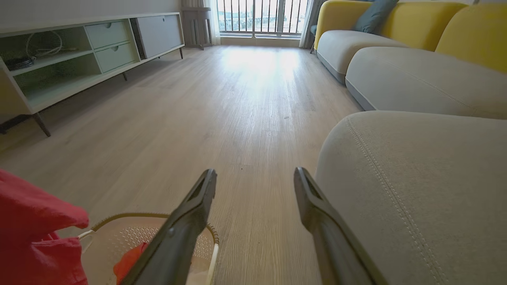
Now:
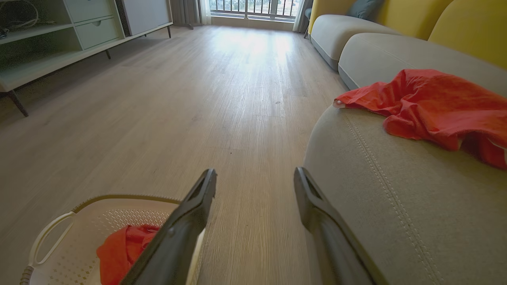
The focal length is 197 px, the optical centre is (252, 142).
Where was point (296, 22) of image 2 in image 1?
[302, 38]
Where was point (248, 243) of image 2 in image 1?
[261, 261]
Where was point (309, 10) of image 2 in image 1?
[314, 26]
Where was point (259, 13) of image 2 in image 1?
[266, 31]
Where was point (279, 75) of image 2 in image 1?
[287, 90]
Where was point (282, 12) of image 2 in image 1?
[288, 29]
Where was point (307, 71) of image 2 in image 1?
[315, 85]
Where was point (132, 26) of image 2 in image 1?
[146, 50]
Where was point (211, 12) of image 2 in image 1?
[220, 32]
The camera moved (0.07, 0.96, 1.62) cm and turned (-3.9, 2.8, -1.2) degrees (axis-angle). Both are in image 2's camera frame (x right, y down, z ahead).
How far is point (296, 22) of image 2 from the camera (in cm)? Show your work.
In image 1: (302, 38)
Lens distortion: small
With the camera's turn undone = (302, 38) rotated by (3.9, -2.8, 1.2) degrees = (296, 23)
Disparity in y = 23 - 22 = 1 px, too small to triangulate
Depth ≈ 313.3 cm
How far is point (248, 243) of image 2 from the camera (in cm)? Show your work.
In image 1: (261, 261)
Lens distortion: small
With the camera's turn undone = (261, 261) rotated by (3.9, -2.8, 1.2) degrees = (249, 243)
Disparity in x = 249 - 248 = 1 px, too small to triangulate
Depth ≈ 53.0 cm
